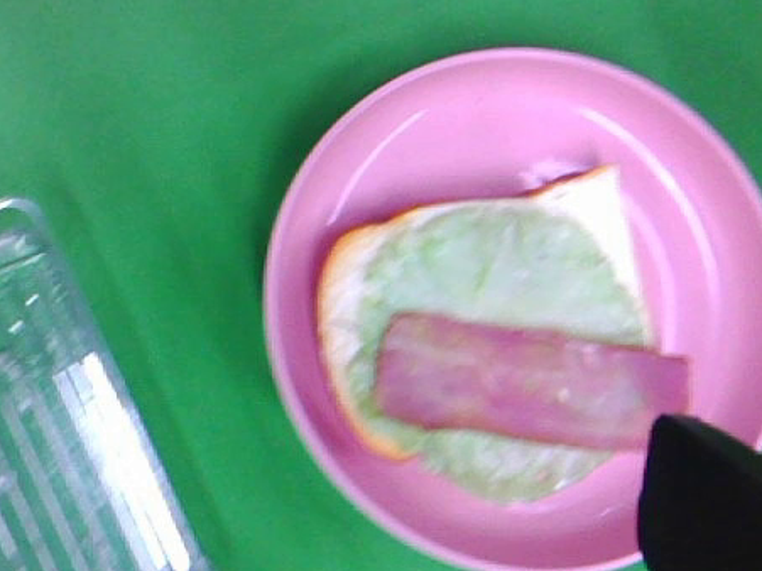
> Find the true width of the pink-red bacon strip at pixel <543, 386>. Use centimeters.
4.3 centimeters
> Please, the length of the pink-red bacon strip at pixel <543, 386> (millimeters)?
124 millimeters
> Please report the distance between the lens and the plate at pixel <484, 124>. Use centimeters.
34.8 centimeters
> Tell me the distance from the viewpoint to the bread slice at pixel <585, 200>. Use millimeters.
336 millimeters
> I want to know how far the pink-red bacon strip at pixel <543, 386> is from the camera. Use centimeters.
32.6 centimeters
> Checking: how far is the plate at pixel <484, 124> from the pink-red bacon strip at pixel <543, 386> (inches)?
4.3 inches
